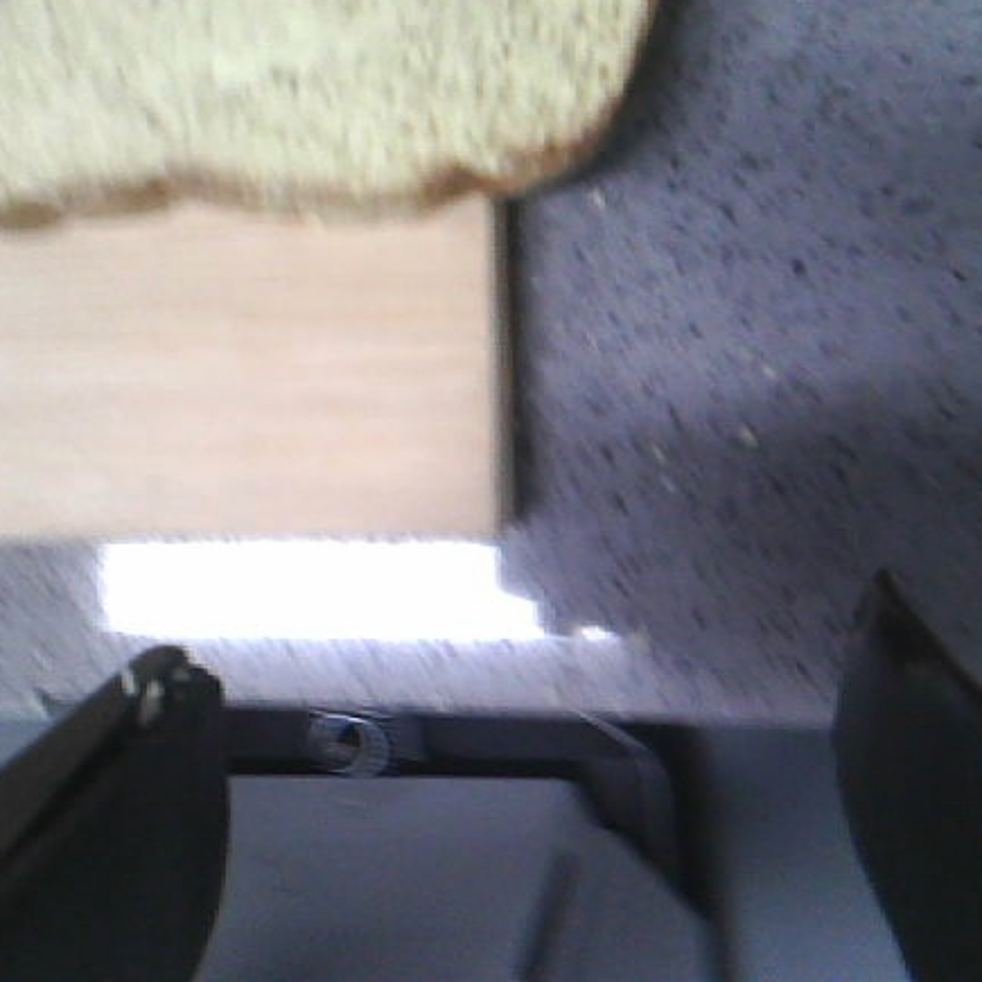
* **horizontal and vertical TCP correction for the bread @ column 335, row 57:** 4 centimetres left, 6 centimetres up
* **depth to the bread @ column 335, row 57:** 21 centimetres
